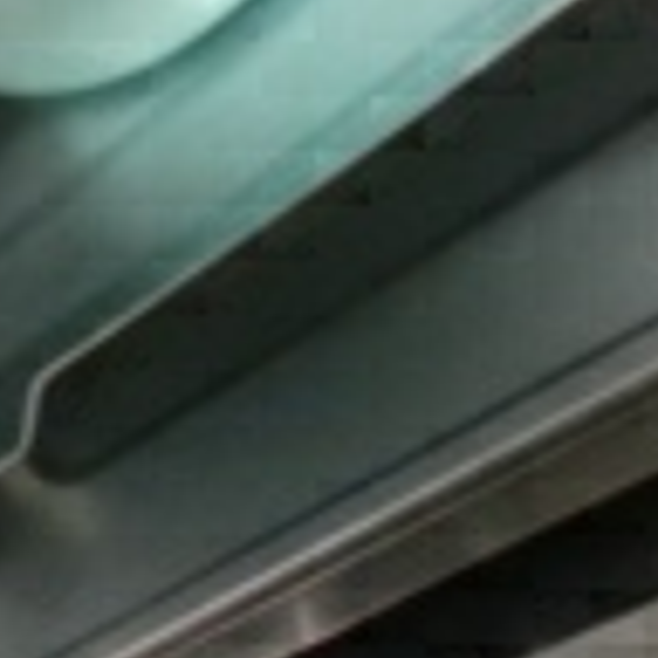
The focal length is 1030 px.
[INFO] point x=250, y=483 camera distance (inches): 7.9
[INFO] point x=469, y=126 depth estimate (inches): 7.7
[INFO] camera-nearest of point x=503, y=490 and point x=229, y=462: point x=503, y=490
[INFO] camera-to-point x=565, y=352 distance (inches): 6.7
